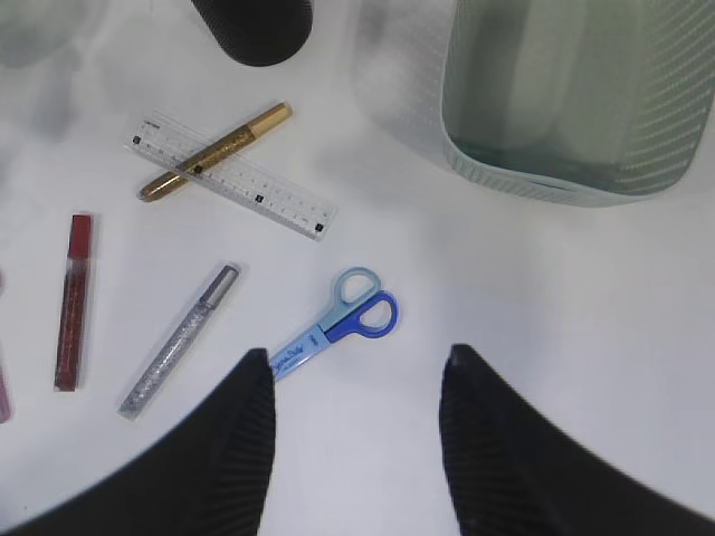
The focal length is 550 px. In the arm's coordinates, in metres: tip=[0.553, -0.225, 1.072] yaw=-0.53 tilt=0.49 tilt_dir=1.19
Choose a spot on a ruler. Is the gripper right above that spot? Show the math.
Ruler: pixel (158, 139)
Going straight down, the gripper lands at: (378, 301)
Error right in the image ≈ -0.164 m
Error up in the image ≈ 0.123 m
Image right, in the arm's axes = (cos(yaw), sin(yaw)) = (cos(-0.53), sin(-0.53)) = (0.863, -0.506)
Image up, in the arm's axes = (-sin(yaw), cos(yaw)) = (0.506, 0.863)
Move = error right * image right + error up * image up = -0.164 * (0.863, -0.506) + 0.123 * (0.506, 0.863) = (-0.079, 0.189) m
Target = tip + move = (0.553, -0.225) + (-0.079, 0.189) = (0.474, -0.036) m
Length of the move = sqrt((-0.079)^2 + 0.189^2) = 0.205 m
Lined up (within 0.02 m)? 0.205 >= 0.02, so no
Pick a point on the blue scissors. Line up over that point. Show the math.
Blue scissors: pixel (341, 321)
Going straight down, the gripper lands at: (378, 301)
Error right in the image ≈ -0.027 m
Error up in the image ≈ -0.013 m
Image right, in the arm's axes = (cos(yaw), sin(yaw)) = (cos(-0.53), sin(-0.53)) = (0.863, -0.506)
Image up, in the arm's axes = (-sin(yaw), cos(yaw)) = (0.506, 0.863)
Move = error right * image right + error up * image up = -0.027 * (0.863, -0.506) + (-0.013) * (0.506, 0.863) = (-0.030, 0.002) m
Target = tip + move = (0.553, -0.225) + (-0.030, 0.002) = (0.523, -0.223) m
Length of the move = sqrt((-0.030)^2 + 0.002^2) = 0.030 m
Lined up before moving (within 0.02 m)? 0.030 >= 0.02, so no
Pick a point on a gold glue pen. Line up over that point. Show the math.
Gold glue pen: pixel (266, 122)
Going straight down, the gripper lands at: (378, 301)
Error right in the image ≈ -0.083 m
Error up in the image ≈ 0.136 m
Image right, in the arm's axes = (cos(yaw), sin(yaw)) = (cos(-0.53), sin(-0.53)) = (0.863, -0.506)
Image up, in the arm's axes = (-sin(yaw), cos(yaw)) = (0.506, 0.863)
Move = error right * image right + error up * image up = -0.083 * (0.863, -0.506) + 0.136 * (0.506, 0.863) = (-0.003, 0.159) m
Target = tip + move = (0.553, -0.225) + (-0.003, 0.159) = (0.550, -0.066) m
Length of the move = sqrt((-0.003)^2 + 0.159^2) = 0.159 m
Lined up before moving (within 0.02 m)? 0.159 >= 0.02, so no
